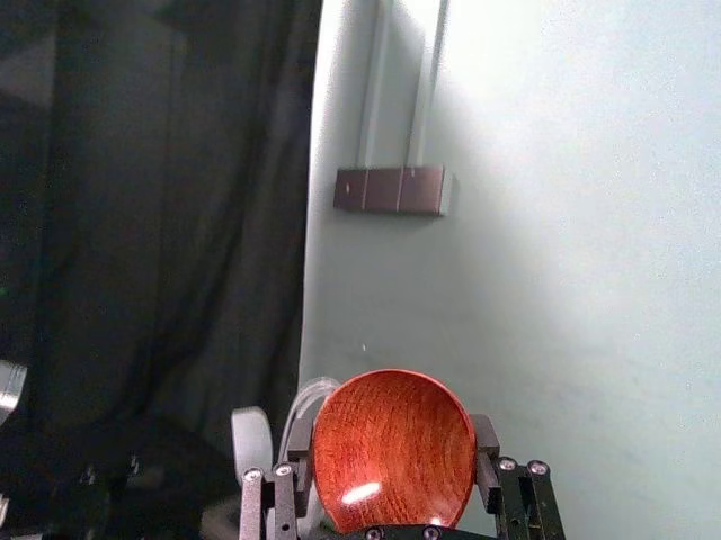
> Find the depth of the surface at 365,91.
38.3 inches
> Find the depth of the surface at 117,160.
30.7 inches
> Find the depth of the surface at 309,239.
42.0 inches
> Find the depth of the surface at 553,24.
29.0 inches
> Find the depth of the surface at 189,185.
34.2 inches
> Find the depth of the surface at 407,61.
36.0 inches
